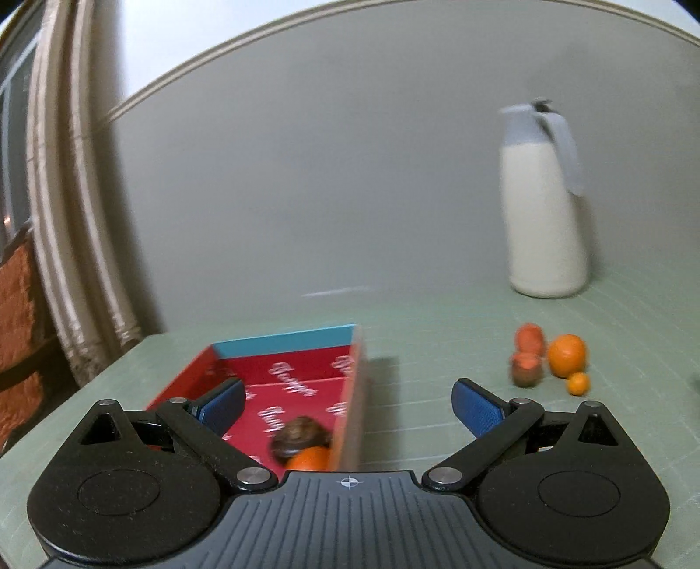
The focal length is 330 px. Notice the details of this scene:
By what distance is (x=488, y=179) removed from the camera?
0.467 metres

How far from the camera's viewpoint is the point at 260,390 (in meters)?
0.331

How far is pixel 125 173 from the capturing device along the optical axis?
570 millimetres

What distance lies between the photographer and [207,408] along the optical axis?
0.097m

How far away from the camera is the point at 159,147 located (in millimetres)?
541

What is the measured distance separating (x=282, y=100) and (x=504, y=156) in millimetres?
373

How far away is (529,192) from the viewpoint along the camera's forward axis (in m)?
0.353

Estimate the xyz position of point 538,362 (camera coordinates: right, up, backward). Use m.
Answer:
(0.157, -0.050, -0.236)

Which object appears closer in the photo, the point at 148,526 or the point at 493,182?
the point at 148,526

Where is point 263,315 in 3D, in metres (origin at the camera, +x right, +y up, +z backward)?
(-0.165, -0.025, -0.615)

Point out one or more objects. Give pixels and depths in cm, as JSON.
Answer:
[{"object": "white jug", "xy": [545, 201], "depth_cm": 34.4}, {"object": "green counter", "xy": [438, 342], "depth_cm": 36.1}, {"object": "red box", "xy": [306, 377], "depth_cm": 33.3}, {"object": "brown fruit", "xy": [300, 436], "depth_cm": 21.3}]

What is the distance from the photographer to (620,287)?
0.356 metres

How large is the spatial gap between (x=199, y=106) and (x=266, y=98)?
0.480 ft

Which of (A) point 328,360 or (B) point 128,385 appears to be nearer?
(A) point 328,360

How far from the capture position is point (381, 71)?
438 millimetres

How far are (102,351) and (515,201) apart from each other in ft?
2.708

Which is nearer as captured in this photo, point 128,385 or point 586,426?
point 586,426

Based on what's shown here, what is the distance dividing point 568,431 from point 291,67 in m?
0.610
